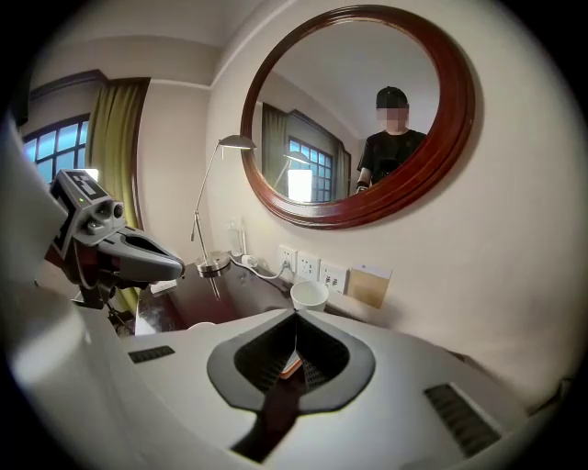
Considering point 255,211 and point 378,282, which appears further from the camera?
point 255,211

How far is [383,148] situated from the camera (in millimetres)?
226

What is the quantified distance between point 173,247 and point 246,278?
0.96 metres

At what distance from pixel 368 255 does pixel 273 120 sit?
21.56 inches

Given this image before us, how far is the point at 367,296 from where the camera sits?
0.33 meters

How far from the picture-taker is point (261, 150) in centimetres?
49.3

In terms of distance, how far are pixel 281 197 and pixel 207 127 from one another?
1250mm

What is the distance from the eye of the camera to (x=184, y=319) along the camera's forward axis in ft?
1.05

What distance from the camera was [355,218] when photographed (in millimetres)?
294

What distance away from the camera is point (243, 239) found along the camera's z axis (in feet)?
2.47

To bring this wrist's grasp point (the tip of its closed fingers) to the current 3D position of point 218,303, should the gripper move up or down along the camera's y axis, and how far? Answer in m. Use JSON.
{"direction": "down", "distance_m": 0.173}

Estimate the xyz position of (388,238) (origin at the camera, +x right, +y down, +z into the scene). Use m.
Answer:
(0.205, 0.002, 0.274)

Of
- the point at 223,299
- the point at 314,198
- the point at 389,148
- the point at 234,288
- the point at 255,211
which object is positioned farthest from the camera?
the point at 255,211

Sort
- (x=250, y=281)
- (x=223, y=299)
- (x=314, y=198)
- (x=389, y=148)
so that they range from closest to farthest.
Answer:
(x=389, y=148) < (x=314, y=198) < (x=223, y=299) < (x=250, y=281)

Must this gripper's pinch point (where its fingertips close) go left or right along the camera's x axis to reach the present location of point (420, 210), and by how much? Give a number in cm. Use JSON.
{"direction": "right", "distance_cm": 25.3}

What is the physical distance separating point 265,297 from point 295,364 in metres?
0.27

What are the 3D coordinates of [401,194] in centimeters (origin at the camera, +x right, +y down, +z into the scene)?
(19.8, -8.2, 21.9)

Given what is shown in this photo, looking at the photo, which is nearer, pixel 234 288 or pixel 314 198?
pixel 314 198

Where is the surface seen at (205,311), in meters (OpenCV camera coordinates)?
(-0.293, 0.240, 0.368)

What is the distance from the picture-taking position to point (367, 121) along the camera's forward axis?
0.756 feet

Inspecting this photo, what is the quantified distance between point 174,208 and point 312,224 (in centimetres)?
124.1

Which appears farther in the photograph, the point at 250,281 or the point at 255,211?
the point at 255,211

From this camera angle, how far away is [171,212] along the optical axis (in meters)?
0.93

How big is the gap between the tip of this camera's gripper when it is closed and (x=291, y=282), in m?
0.45

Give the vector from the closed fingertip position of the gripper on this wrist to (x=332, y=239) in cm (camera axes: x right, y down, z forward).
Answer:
(10.7, -4.8, 27.0)

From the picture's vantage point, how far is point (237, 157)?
64.6 centimetres

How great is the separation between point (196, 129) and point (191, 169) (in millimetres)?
373
